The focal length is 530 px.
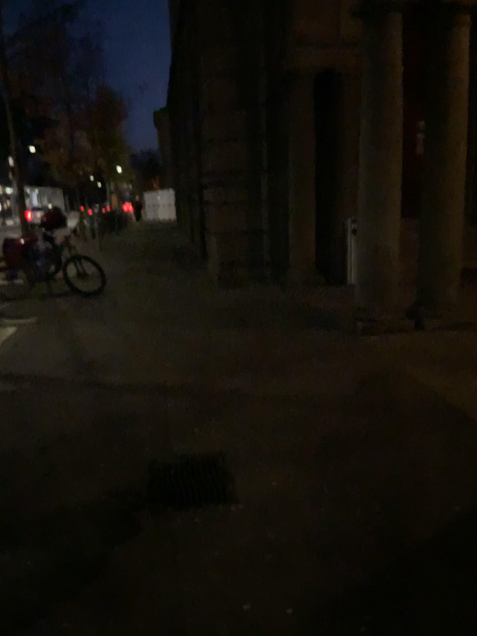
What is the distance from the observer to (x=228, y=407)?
3850mm

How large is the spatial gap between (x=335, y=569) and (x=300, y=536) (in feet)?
0.83

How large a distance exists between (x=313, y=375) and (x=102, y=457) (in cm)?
190

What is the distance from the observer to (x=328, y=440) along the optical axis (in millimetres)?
3277

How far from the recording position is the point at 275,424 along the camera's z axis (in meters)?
3.54

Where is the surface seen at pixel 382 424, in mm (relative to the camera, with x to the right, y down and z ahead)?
(928, 728, 3406)

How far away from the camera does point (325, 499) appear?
265 cm

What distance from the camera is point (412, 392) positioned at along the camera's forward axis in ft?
12.7

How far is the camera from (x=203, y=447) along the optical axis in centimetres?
332

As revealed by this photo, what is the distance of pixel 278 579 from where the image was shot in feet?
6.95

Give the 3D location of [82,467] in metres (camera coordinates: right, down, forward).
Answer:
(-0.89, 0.90, 3.06)

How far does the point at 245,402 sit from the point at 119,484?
1.27m

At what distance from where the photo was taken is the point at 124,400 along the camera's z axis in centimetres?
401

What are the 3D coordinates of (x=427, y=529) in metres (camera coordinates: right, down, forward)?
(0.84, 0.97, 2.36)

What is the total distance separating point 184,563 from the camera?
7.31ft
